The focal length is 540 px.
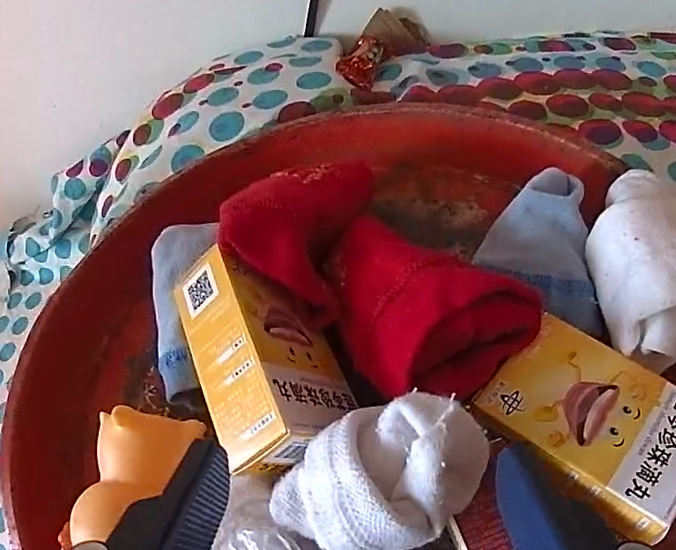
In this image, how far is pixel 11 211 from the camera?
58.6cm

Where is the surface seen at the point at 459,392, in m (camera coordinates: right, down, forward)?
(0.042, 0.041, 0.181)

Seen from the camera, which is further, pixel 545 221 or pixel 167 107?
pixel 167 107

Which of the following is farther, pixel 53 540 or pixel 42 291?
pixel 42 291

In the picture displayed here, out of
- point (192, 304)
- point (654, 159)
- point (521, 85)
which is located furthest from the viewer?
point (521, 85)

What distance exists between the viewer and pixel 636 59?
0.364 meters

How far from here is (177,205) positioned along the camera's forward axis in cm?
29.7

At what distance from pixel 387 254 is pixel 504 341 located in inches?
2.18

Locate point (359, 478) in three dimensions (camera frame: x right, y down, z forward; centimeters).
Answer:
(0.6, 5.6, 14.1)

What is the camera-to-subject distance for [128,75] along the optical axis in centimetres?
45.4

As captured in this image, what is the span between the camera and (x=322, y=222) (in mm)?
223

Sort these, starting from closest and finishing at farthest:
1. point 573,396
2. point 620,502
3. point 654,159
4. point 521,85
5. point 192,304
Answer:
1. point 620,502
2. point 573,396
3. point 192,304
4. point 654,159
5. point 521,85

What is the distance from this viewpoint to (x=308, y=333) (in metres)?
0.214

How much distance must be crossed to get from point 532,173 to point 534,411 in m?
0.151

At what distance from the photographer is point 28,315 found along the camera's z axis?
0.524 meters

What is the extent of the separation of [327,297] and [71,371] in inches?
5.72

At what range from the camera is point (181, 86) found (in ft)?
1.314

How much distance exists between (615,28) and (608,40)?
2.2 cm

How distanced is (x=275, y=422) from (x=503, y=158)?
0.655ft

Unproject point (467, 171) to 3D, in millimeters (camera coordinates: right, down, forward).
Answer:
(75, -61, 304)

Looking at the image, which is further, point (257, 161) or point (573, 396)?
point (257, 161)

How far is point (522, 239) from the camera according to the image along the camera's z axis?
0.214 meters

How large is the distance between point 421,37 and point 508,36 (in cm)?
7.4
